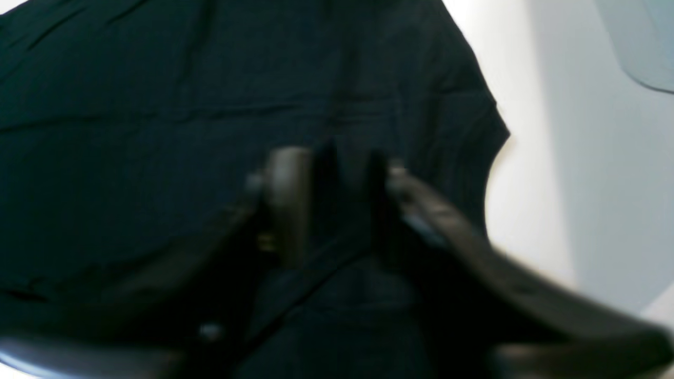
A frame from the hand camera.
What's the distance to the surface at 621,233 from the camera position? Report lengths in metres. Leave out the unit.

0.186

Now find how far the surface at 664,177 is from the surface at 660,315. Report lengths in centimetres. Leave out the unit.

9.4

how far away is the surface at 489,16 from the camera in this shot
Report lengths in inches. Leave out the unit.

9.8

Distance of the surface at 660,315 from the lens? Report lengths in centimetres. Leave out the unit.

16.9

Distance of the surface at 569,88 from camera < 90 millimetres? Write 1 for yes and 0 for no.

0

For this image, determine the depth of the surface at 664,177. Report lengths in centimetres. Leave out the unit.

19.6

